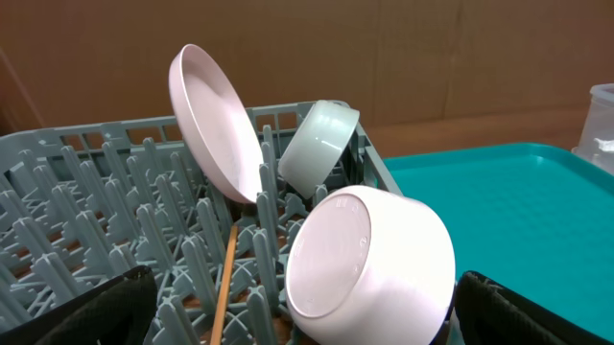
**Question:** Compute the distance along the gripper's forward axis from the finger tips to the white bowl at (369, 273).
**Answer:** 0.049 metres

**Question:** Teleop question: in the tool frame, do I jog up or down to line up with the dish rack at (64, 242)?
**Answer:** Down

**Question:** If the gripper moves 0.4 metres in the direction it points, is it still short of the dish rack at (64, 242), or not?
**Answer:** No

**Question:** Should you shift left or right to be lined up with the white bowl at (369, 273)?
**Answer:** Right

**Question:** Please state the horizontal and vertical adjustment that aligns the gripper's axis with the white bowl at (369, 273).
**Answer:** Right 0.032 metres, then down 0.043 metres

